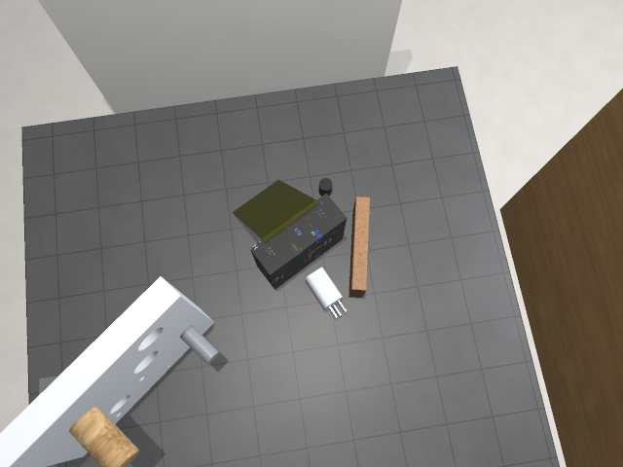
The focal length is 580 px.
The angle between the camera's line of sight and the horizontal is 74 degrees.
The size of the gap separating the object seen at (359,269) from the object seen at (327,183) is 35 mm.
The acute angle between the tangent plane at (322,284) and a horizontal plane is 0 degrees.
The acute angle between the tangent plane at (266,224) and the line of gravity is 38 degrees.
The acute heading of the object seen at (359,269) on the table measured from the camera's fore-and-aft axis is 3 degrees.
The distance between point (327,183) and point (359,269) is 123 mm.
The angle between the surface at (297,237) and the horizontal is 0 degrees.
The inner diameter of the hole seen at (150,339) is 30 mm.
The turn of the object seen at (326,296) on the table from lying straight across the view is 57 degrees.
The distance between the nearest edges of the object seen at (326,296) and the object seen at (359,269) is 10 mm.
